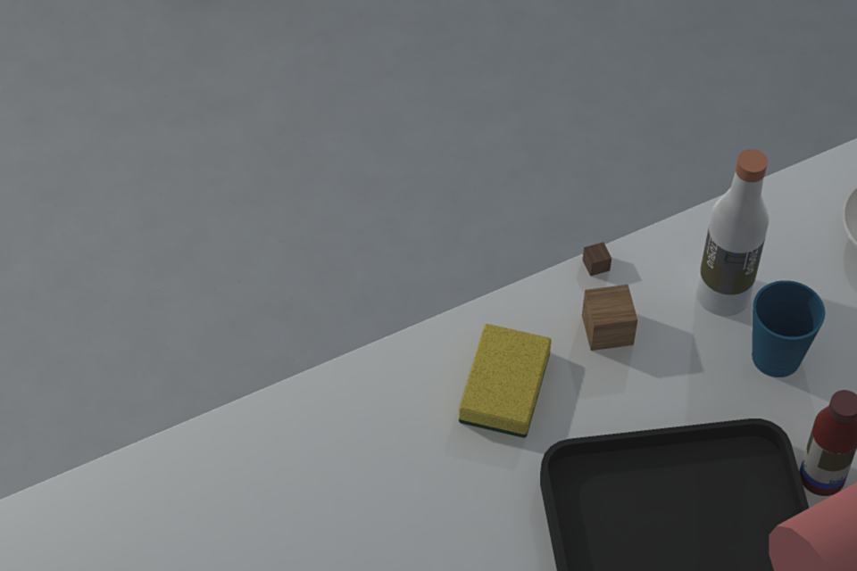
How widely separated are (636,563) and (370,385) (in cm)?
34.1

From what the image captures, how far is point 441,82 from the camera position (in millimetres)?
3372

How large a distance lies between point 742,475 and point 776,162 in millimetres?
1197

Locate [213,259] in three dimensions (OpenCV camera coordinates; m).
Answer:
(-0.321, -0.039, 3.162)

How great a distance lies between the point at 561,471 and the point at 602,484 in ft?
0.141

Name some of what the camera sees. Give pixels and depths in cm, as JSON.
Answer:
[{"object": "block", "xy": [609, 317], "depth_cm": 223.4}, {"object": "bottle", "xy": [831, 445], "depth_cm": 208.8}]

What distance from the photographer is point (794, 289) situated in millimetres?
2218

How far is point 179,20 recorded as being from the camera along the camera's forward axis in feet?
11.293

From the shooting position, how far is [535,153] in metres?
3.289

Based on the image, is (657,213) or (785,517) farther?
(657,213)

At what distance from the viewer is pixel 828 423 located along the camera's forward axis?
2079 millimetres

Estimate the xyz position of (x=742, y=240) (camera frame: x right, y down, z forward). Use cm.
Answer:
(32.4, -4.7, 218.3)

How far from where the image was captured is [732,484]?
7.112 feet

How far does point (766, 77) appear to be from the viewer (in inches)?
133.40

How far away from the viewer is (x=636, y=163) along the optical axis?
3281 mm

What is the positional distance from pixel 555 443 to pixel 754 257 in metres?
0.290

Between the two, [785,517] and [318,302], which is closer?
[785,517]

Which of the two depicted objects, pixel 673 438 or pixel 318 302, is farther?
pixel 318 302
